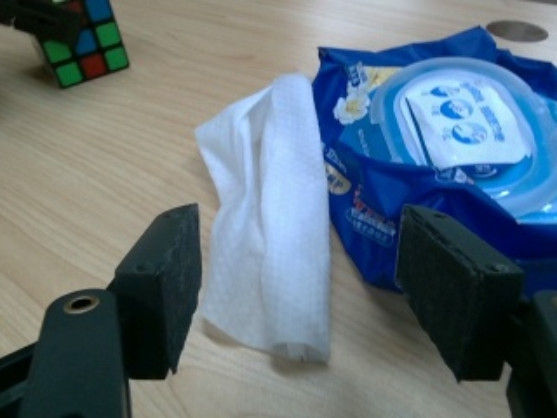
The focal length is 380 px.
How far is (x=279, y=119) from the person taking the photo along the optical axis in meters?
0.195

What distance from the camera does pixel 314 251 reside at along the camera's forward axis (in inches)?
6.16

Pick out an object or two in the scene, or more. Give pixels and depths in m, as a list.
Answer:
- cube (84, 44): 0.270 m
- white wet wipe (275, 216): 0.167 m
- blue wipes pack (465, 138): 0.170 m

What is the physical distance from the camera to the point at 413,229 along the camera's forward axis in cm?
9.2

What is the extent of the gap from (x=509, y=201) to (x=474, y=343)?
0.100 m

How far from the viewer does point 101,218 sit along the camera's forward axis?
189 mm

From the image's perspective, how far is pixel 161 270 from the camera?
6.8cm

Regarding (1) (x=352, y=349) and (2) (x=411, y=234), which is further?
(1) (x=352, y=349)

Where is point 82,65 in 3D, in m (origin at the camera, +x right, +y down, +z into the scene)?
(-0.146, -0.107, 0.277)

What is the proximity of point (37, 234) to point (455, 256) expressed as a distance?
7.36 inches

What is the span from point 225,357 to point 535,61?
232 millimetres

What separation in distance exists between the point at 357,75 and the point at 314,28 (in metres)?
0.158

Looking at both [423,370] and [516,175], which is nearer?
[423,370]

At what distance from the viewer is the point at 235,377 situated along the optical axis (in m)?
0.136

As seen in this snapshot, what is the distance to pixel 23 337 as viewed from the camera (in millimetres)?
146

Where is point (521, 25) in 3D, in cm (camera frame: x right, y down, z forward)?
(22.2, -16.8, 34.9)

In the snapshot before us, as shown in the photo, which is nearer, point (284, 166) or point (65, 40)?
point (284, 166)

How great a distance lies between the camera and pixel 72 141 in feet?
0.765
